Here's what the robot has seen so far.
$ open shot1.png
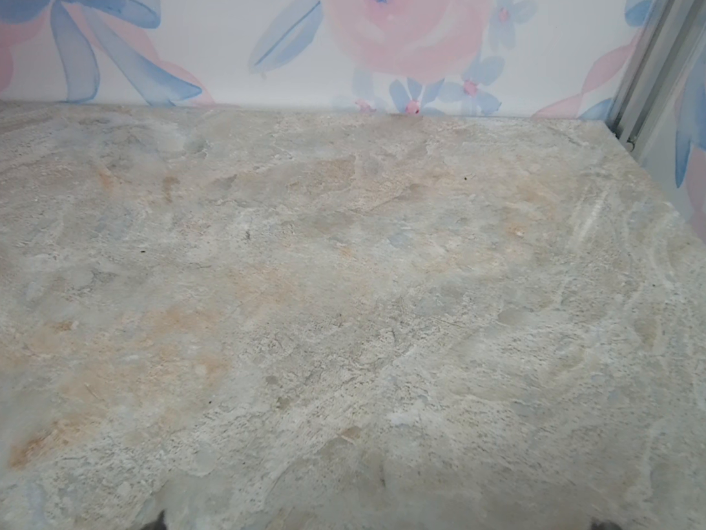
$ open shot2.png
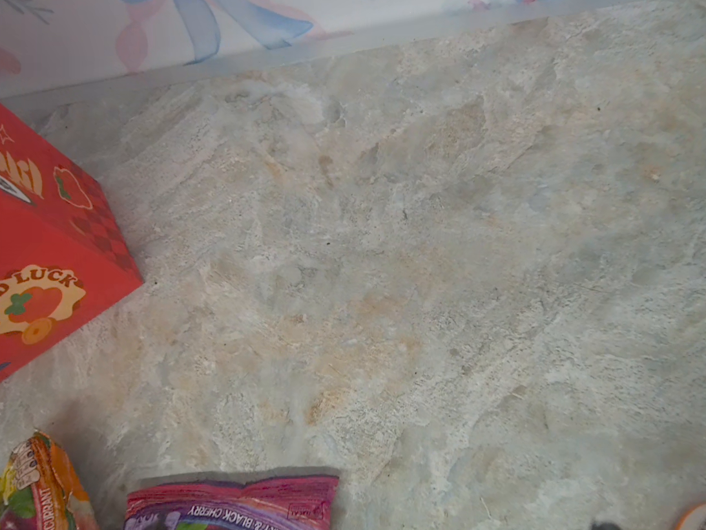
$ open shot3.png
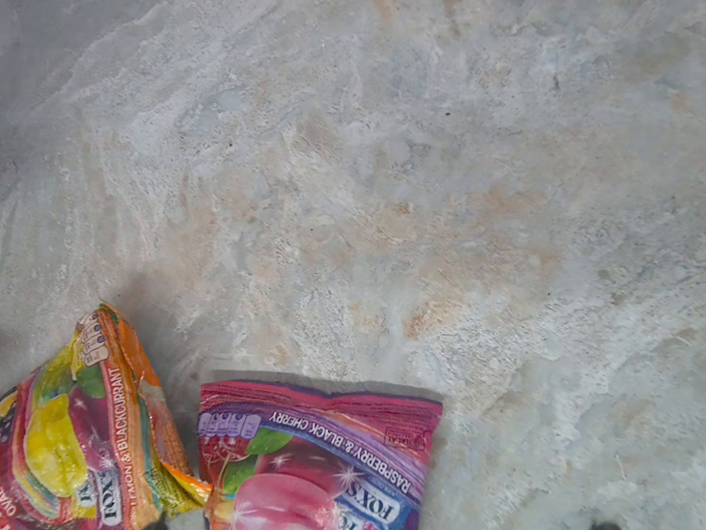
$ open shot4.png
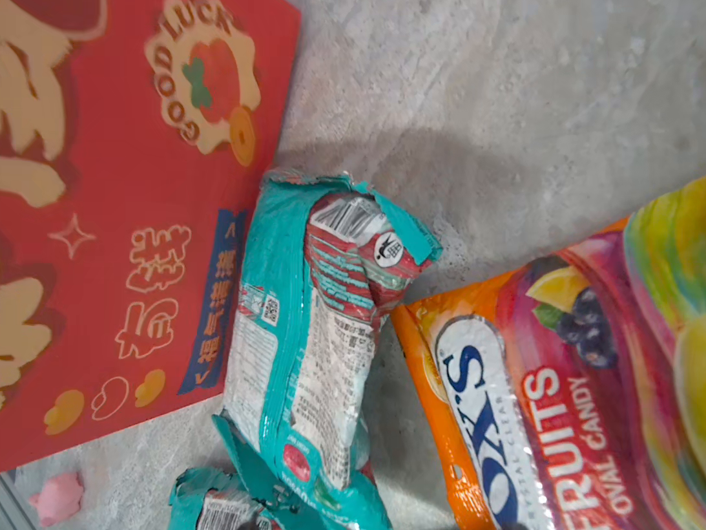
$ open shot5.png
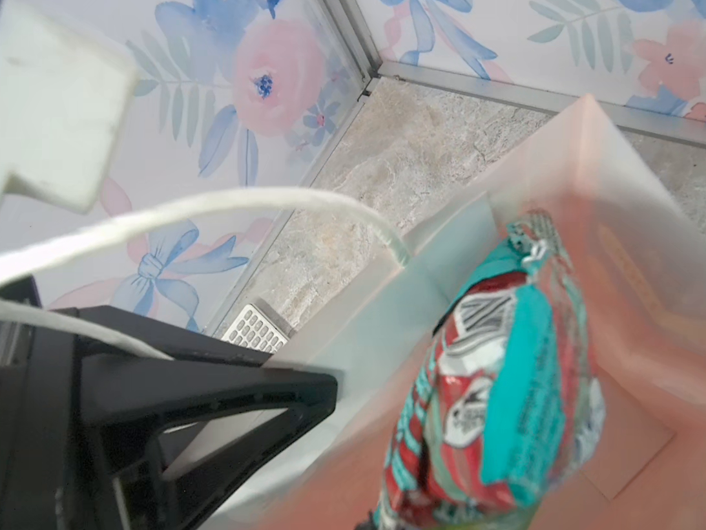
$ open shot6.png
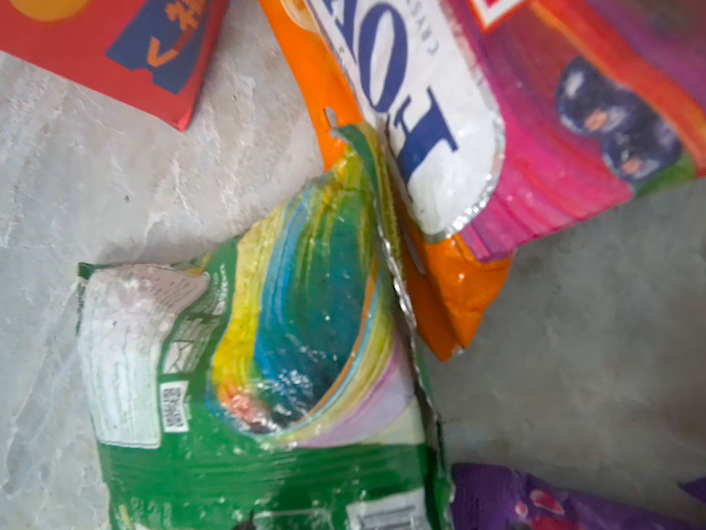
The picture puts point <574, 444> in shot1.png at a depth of 186 mm.
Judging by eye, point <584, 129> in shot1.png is 393 mm from the camera.
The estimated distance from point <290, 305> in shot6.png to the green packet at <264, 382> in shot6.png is 18 mm.
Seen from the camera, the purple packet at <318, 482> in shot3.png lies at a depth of 196 mm.
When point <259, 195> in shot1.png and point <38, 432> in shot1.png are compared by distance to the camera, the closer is point <38, 432> in shot1.png.
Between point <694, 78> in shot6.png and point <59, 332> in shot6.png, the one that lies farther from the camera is point <59, 332> in shot6.png.
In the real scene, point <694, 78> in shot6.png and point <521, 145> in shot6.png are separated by 29 mm, point to point.
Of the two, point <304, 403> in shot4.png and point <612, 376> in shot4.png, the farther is point <304, 403> in shot4.png.
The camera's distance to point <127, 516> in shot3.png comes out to 214 mm.
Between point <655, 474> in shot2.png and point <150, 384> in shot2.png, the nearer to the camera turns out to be point <655, 474> in shot2.png.
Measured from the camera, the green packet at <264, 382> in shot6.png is 99 mm away.
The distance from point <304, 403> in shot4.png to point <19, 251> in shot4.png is 115 mm.
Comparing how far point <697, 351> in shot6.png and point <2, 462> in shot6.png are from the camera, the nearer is point <697, 351> in shot6.png.
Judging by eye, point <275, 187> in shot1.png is 317 mm from the camera.
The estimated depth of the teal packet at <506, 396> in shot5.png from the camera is 75 mm.
